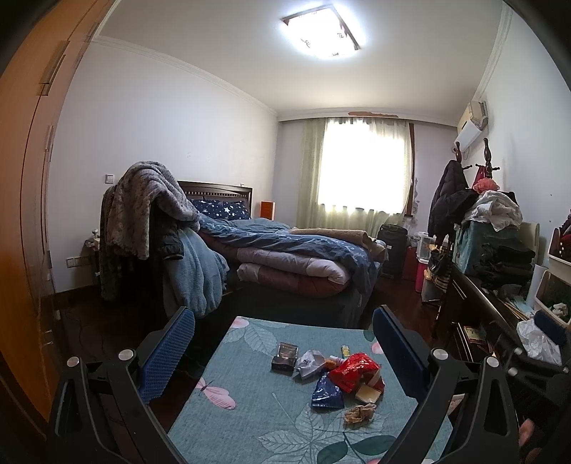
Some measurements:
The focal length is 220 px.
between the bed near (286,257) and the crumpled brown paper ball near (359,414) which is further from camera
I think the bed.
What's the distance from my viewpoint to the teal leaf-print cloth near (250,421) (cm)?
Around 31.7 centimeters.
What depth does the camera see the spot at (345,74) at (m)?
About 2.007 meters from the camera.
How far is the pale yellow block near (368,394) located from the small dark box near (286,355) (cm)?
Roughly 23.1 centimeters.
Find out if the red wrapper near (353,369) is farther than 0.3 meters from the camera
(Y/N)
Y
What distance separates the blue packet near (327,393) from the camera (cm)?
38.7 centimeters.
